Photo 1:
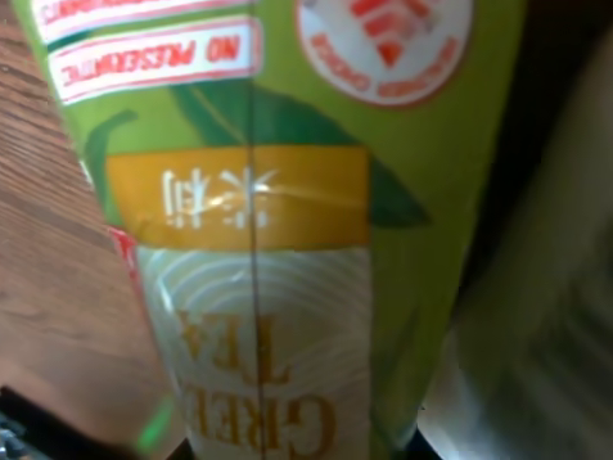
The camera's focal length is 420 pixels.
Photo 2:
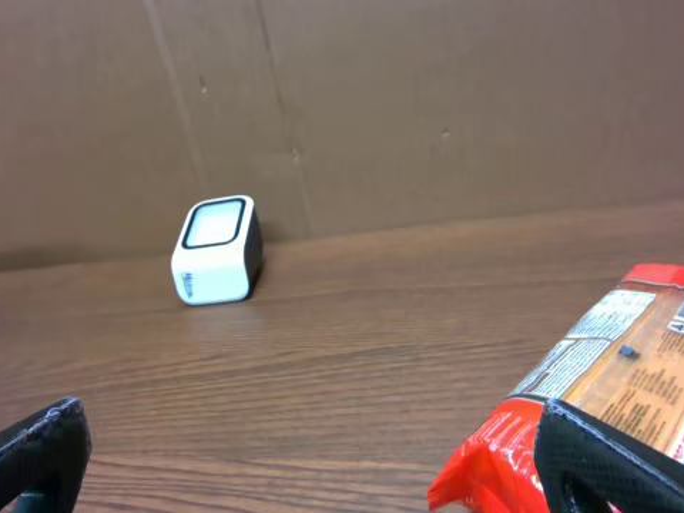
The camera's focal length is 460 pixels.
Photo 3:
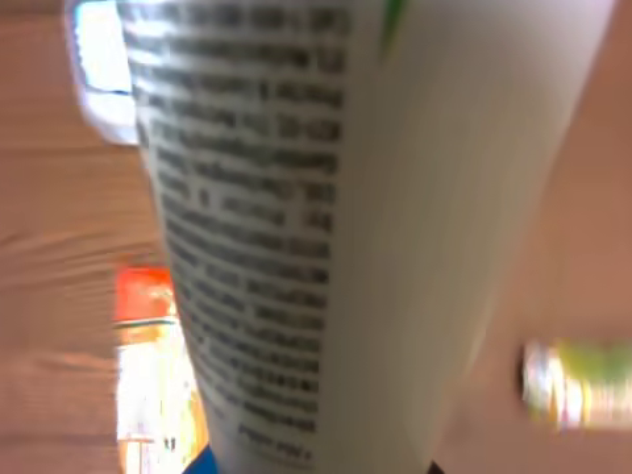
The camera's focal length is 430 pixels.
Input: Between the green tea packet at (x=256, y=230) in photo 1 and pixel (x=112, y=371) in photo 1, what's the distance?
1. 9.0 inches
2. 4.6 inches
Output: 1. 9.0 inches
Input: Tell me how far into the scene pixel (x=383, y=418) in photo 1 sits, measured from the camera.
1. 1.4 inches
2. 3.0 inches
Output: 2. 3.0 inches
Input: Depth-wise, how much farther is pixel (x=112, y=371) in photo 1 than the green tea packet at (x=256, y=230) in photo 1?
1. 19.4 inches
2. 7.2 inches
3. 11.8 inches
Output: 2. 7.2 inches
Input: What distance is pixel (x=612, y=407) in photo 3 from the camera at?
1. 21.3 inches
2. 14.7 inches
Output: 2. 14.7 inches
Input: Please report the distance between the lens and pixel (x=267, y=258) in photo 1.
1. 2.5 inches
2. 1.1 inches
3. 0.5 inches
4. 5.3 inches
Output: 1. 2.5 inches
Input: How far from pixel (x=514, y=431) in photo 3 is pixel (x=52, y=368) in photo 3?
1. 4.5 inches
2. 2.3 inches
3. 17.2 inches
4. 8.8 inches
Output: 3. 17.2 inches
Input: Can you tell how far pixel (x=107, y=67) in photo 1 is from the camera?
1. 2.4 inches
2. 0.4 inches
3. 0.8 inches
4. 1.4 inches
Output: 1. 2.4 inches
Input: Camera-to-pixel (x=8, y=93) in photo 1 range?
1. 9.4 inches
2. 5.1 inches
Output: 2. 5.1 inches
